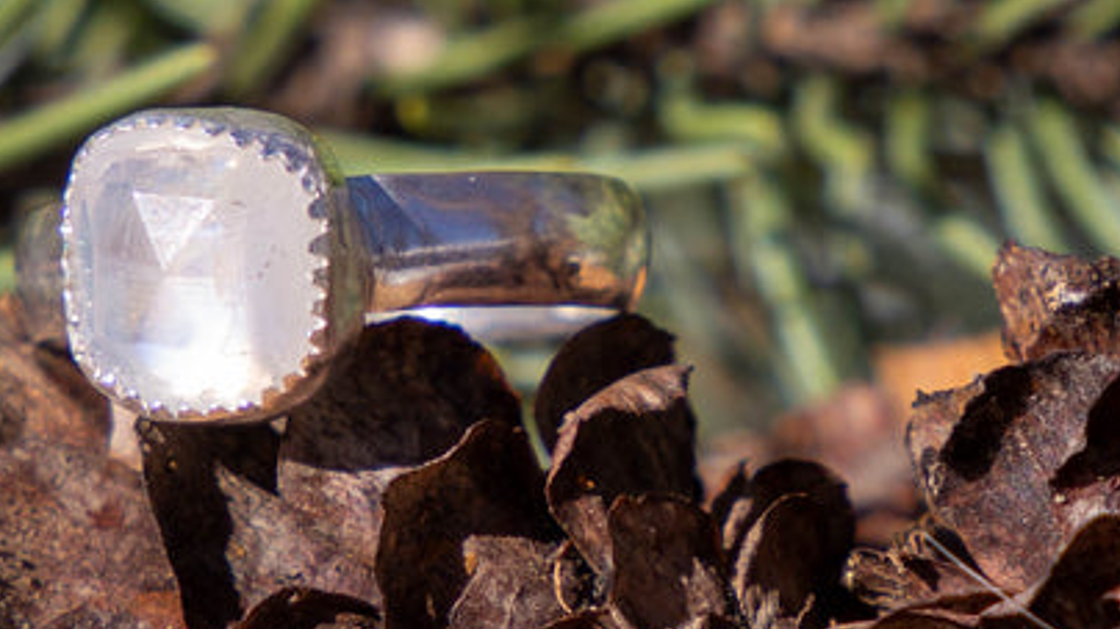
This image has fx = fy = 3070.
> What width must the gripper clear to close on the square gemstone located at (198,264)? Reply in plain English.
Best guess: 10 mm.
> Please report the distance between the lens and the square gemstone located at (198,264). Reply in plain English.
It's 103 mm away.
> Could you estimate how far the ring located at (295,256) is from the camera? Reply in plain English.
Roughly 102 mm from the viewpoint.
